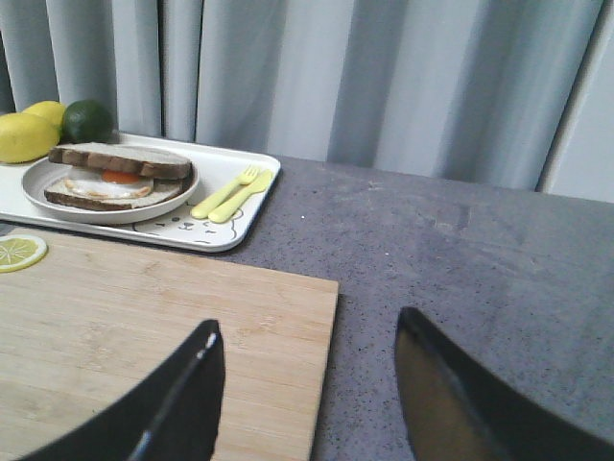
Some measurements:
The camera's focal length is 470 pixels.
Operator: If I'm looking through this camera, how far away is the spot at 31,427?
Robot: Its depth is about 28.4 centimeters.
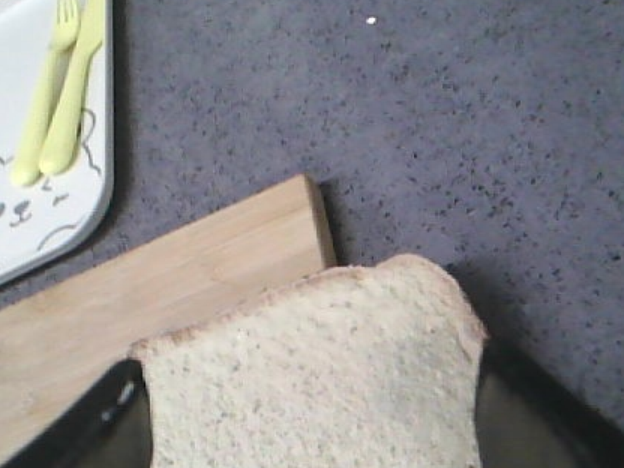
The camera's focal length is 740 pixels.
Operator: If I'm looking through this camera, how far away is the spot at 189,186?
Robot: Its depth is about 37.9 centimeters.
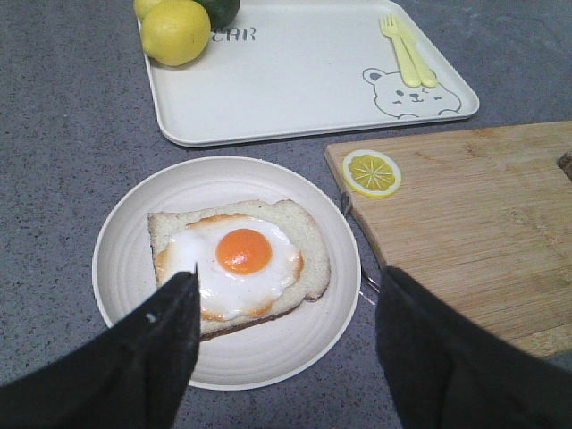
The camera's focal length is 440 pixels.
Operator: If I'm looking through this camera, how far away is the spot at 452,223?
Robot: Its depth is about 40.5 centimeters.
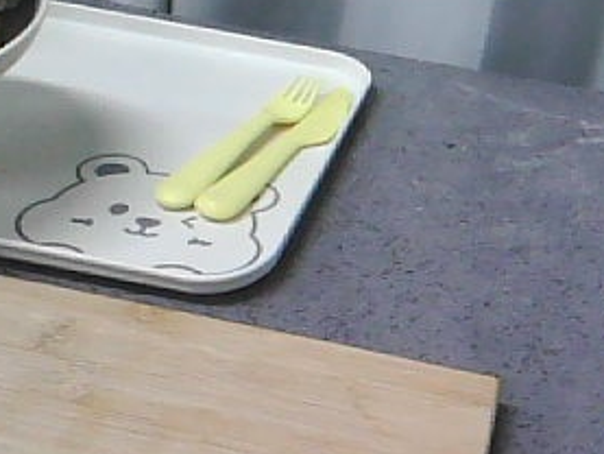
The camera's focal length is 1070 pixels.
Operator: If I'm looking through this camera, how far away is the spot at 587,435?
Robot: Its depth is about 41.3 centimeters.
